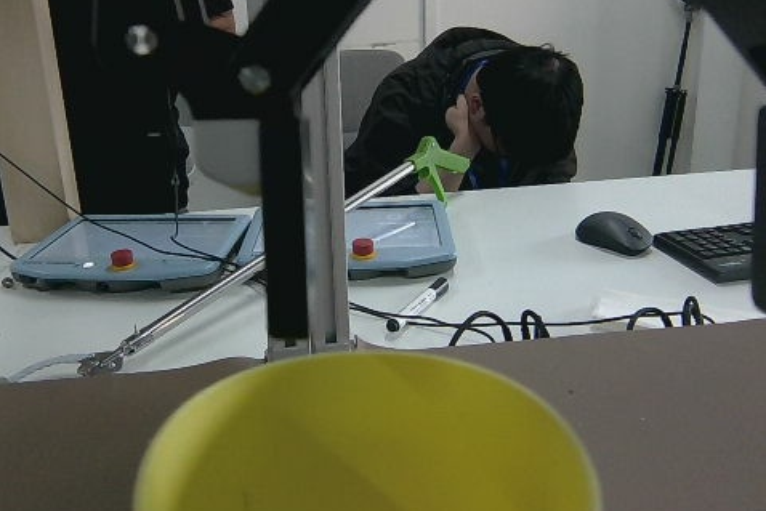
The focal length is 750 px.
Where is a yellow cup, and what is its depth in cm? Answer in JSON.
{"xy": [361, 455], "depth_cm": 15.1}
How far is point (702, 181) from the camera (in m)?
1.308
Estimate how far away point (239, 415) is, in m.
0.142
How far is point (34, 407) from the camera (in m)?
0.568
